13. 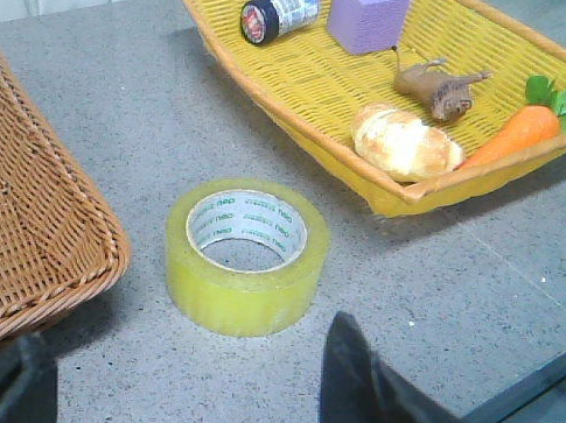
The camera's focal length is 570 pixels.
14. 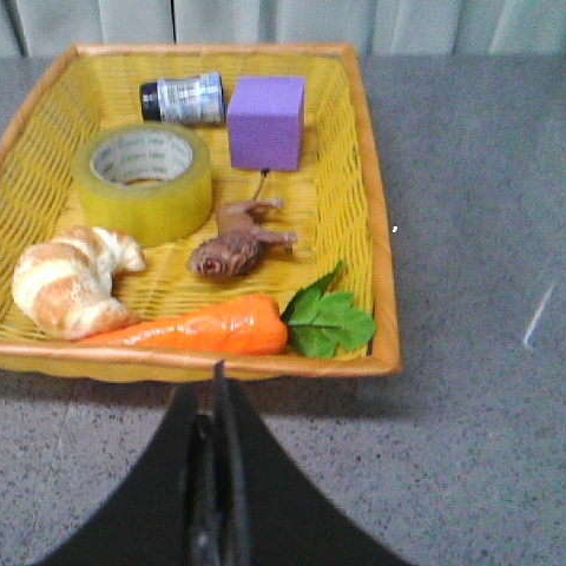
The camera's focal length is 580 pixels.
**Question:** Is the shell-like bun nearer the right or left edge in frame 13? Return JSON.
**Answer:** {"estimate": "right"}

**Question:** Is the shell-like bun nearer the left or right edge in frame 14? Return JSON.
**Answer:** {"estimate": "left"}

